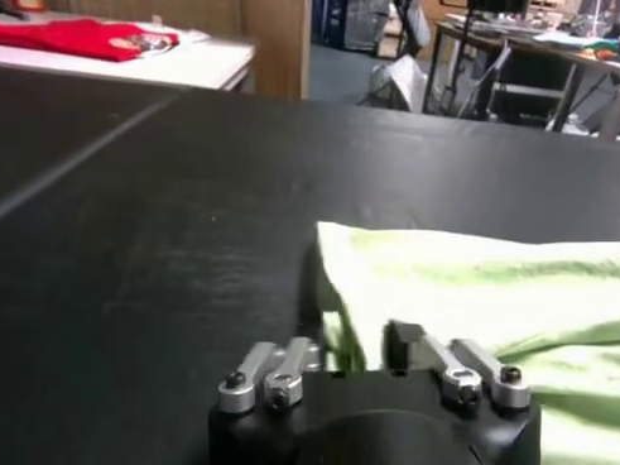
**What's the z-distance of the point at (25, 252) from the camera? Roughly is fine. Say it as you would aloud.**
twenty-six centimetres

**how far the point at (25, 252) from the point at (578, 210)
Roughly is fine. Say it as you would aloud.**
forty-five centimetres

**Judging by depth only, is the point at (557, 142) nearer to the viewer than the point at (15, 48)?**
yes

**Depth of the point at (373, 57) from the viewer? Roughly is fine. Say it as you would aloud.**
five hundred sixty-eight centimetres

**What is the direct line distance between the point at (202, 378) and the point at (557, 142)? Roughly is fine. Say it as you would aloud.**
fifty-seven centimetres

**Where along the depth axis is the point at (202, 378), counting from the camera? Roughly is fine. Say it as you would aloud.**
nineteen centimetres

